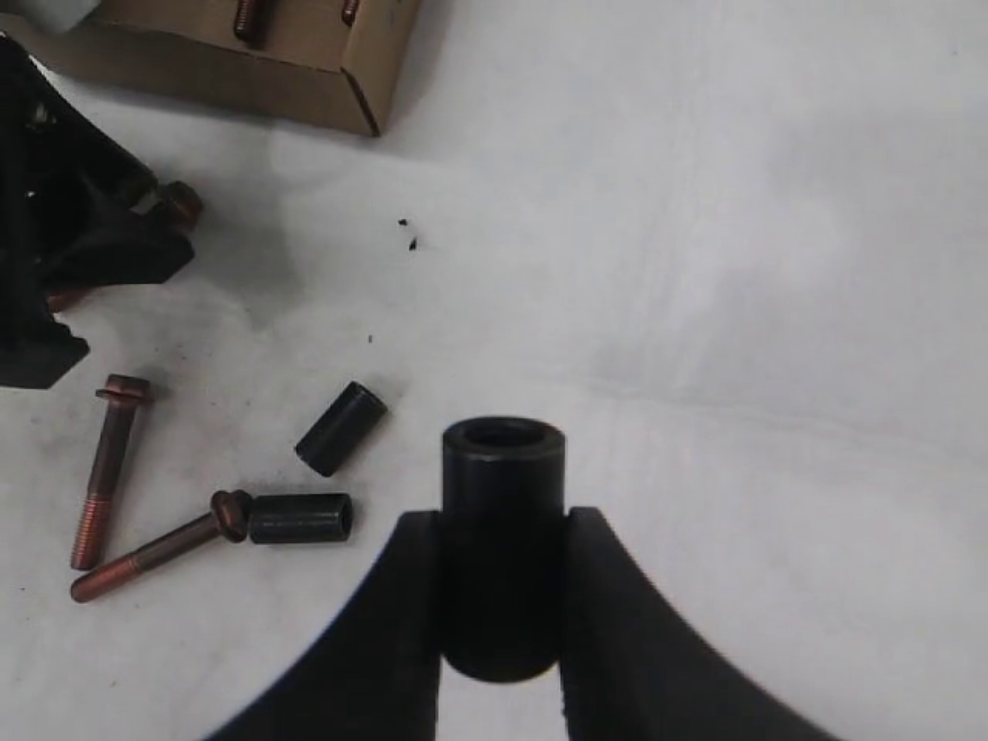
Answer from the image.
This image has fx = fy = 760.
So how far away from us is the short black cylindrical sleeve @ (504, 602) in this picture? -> 0.103 m
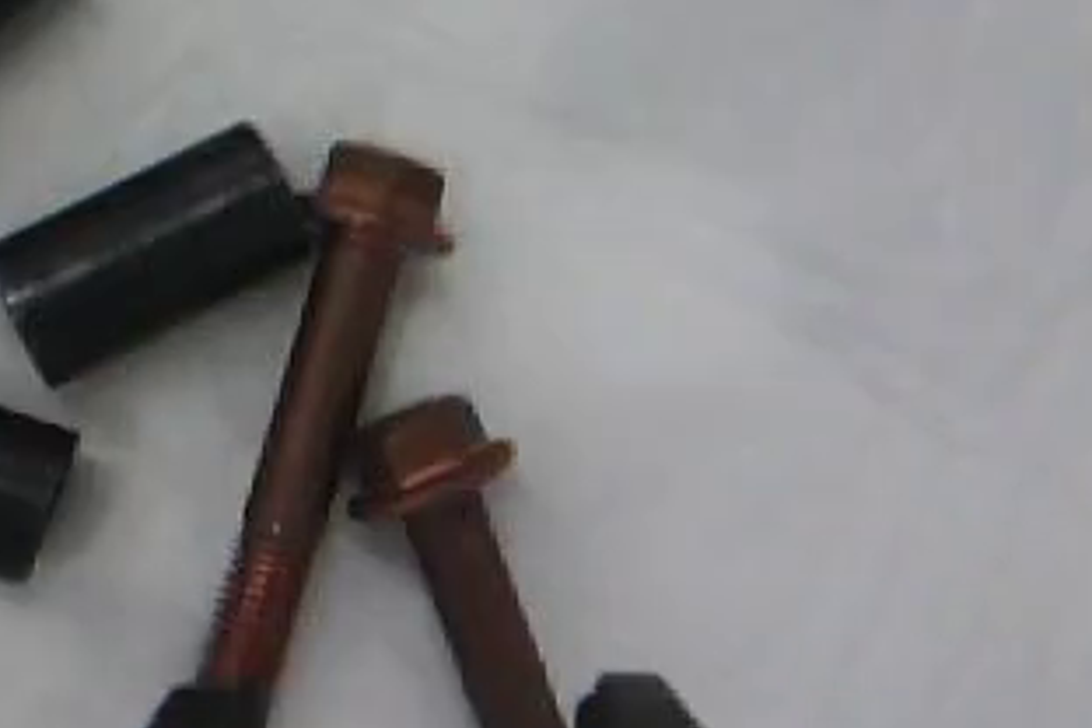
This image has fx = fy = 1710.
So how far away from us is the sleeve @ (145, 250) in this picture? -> 0.190 m
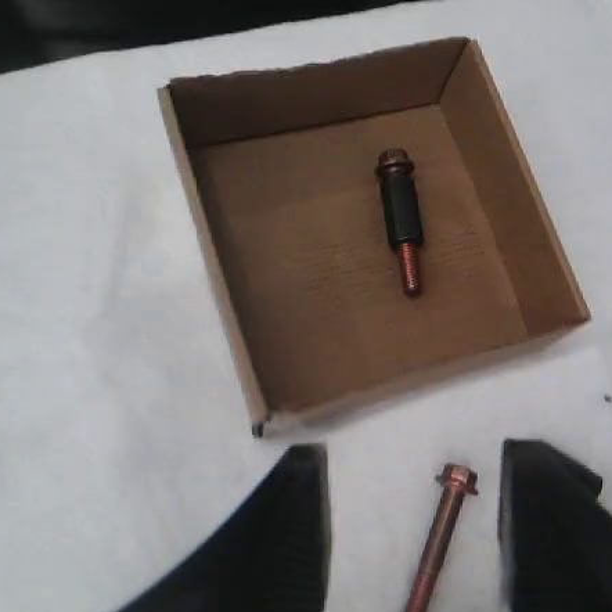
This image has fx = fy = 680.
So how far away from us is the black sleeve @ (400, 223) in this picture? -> 0.334 m
